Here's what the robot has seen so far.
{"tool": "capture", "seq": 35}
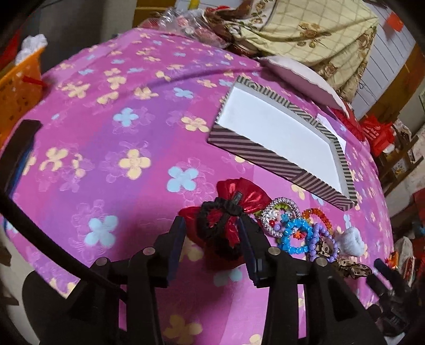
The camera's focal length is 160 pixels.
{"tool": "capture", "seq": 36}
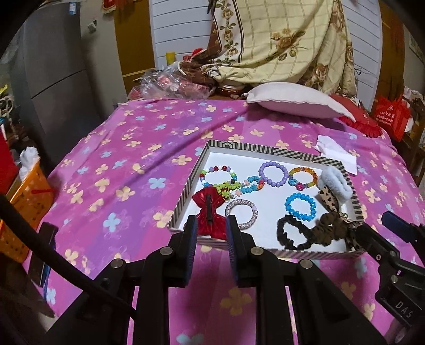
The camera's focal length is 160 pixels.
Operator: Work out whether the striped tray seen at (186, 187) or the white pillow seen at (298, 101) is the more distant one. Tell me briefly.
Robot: My answer is the white pillow.
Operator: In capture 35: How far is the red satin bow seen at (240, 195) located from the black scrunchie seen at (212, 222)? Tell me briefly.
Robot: 4.4 cm
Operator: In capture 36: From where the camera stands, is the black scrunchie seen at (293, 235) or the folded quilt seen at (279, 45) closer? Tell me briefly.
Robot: That would be the black scrunchie.
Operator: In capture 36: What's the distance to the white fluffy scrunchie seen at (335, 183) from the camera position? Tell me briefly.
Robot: Approximately 24.7 cm.
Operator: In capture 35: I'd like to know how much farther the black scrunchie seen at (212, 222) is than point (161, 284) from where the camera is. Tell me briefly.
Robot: Estimated 8.9 cm.
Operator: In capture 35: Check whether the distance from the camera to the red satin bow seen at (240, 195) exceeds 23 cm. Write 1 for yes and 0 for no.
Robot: 0
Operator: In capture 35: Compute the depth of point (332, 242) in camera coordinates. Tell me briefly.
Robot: 19.2 cm, roughly.
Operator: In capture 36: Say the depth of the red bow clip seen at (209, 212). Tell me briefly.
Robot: Depth: 24.9 cm.
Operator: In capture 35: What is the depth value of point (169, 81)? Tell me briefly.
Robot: Somewhere near 28.1 cm.
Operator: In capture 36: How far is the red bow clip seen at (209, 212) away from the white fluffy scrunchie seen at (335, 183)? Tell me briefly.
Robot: Around 24.3 cm.
